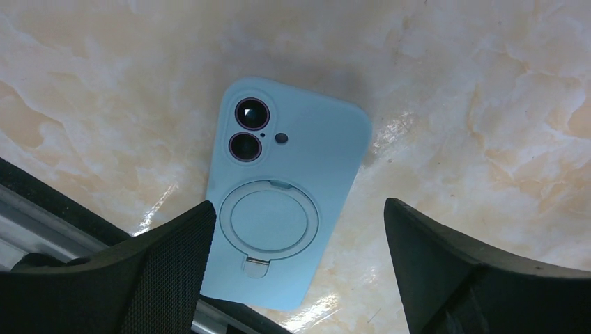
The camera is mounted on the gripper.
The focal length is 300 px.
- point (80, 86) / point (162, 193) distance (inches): 2.7
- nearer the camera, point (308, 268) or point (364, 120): point (364, 120)
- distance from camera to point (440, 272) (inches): 3.5
